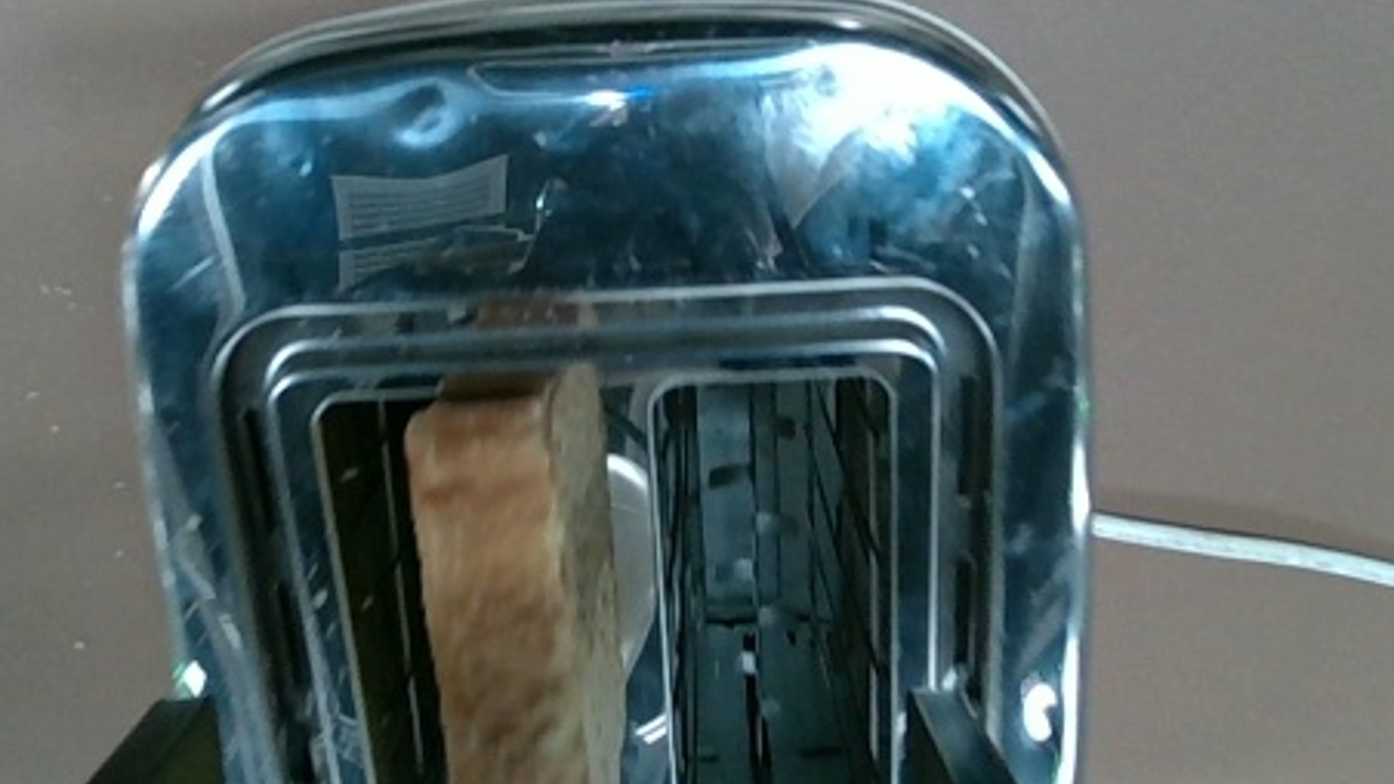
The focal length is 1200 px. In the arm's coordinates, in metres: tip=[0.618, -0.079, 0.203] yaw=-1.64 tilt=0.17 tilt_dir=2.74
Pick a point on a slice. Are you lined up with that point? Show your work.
Slice: at (522, 680)
Spot straight below the gripper: (570, 684)
Gap right in the image ≈ -0.007 m
Gap up in the image ≈ 0.001 m
Image right, in the arm's axes = (cos(yaw), sin(yaw)) = (cos(-1.64), sin(-1.64)) = (-0.069, -0.998)
Image up, in the arm's axes = (-sin(yaw), cos(yaw)) = (0.998, -0.069)
Move = gap right * image right + gap up * image up = -0.007 * (-0.069, -0.998) + 0.001 * (0.998, -0.069) = (0.001, 0.007) m
Target = tip + move = (0.618, -0.079) + (0.001, 0.007) = (0.619, -0.072) m
Distance to move = sqrt(0.001^2 + 0.007^2) = 0.007 m
Lined up (within 0.02 m)? 0.007 < 0.02, so yes
